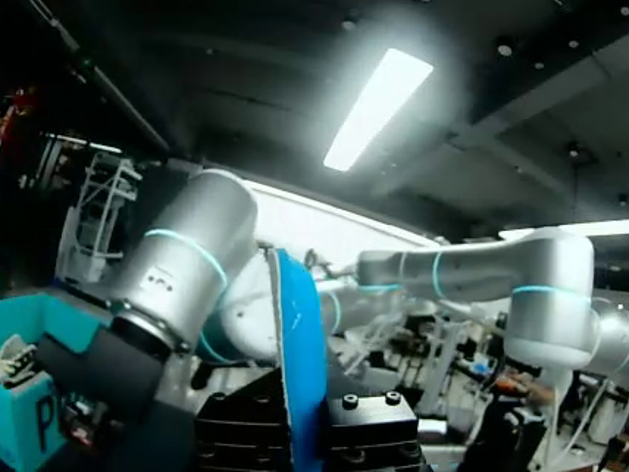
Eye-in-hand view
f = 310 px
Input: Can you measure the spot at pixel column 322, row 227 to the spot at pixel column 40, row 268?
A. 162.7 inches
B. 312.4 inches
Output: A
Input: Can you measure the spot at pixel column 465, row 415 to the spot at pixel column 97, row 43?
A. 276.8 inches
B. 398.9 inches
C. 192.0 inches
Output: C
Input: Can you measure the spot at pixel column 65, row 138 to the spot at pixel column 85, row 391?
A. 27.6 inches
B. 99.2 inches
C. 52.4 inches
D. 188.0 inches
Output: D
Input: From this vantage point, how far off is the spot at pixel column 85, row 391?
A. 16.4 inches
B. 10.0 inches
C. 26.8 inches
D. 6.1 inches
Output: D
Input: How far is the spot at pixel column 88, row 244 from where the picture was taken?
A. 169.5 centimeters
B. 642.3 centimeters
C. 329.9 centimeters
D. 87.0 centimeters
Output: C
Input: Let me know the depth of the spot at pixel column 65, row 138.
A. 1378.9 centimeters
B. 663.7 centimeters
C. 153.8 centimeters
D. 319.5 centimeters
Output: D
